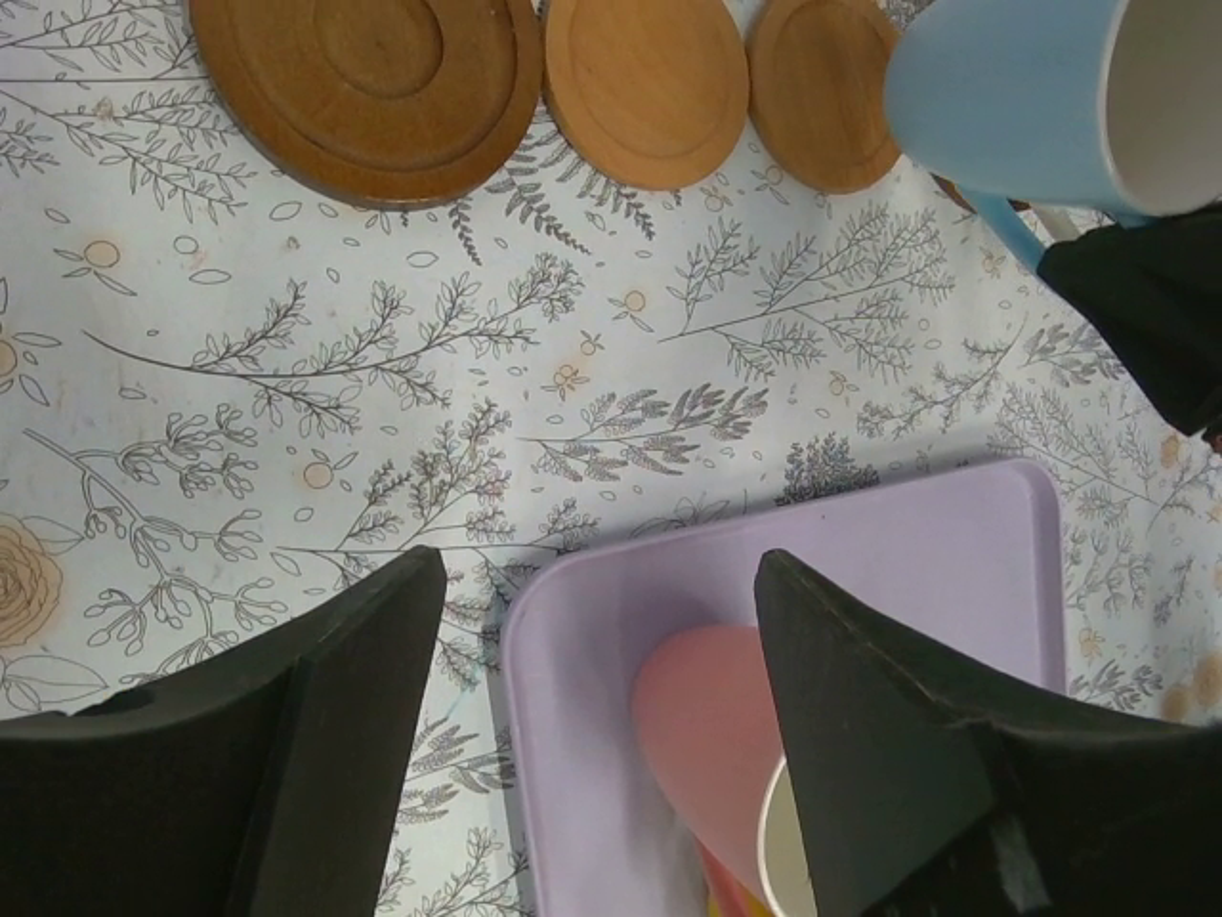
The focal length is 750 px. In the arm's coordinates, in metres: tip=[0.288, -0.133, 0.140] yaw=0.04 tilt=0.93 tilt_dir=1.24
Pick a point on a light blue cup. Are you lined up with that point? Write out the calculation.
Light blue cup: pixel (1072, 104)
Spot straight below the gripper: (445, 510)
Gap right in the picture ≈ 0.141 m
Gap up in the picture ≈ 0.118 m
Picture right, in the arm's axes = (cos(yaw), sin(yaw)) = (cos(0.04), sin(0.04)) = (0.999, 0.040)
Picture up, in the arm's axes = (-sin(yaw), cos(yaw)) = (-0.040, 0.999)
Move = gap right · picture right + gap up · picture up = 0.141 · (0.999, 0.040) + 0.118 · (-0.040, 0.999) = (0.136, 0.124) m
Goal = tip + move = (0.288, -0.133) + (0.136, 0.124) = (0.424, -0.009) m
Length of the move = √(0.136² + 0.124²) = 0.184 m
Lined up (within 0.02 m)? 0.184 ≥ 0.02, so no
